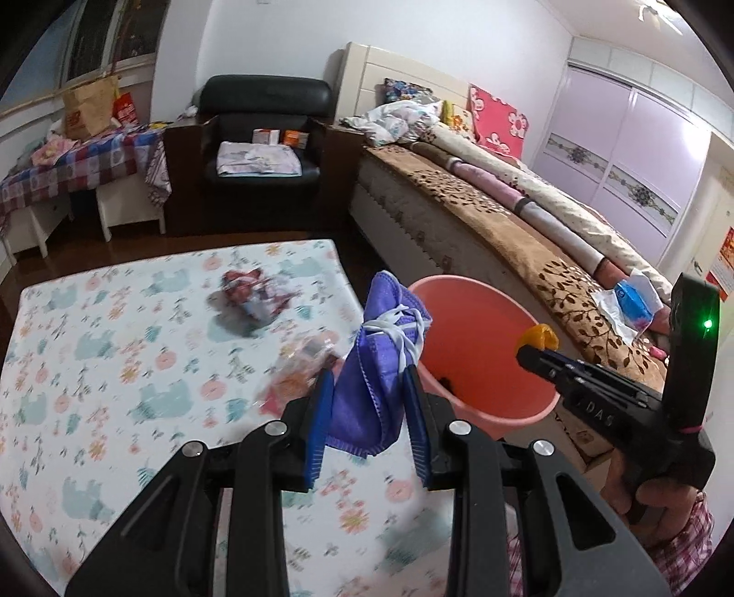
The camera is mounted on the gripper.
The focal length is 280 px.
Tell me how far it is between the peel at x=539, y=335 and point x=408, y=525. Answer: 0.182 meters.
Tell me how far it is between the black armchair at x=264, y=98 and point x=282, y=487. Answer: 1.771 meters.
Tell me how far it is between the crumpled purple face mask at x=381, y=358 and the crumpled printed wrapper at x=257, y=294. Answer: 0.185 meters.
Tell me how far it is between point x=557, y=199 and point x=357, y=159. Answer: 0.896 meters.
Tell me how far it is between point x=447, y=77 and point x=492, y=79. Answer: 0.545 meters.
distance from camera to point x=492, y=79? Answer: 1.665 meters.
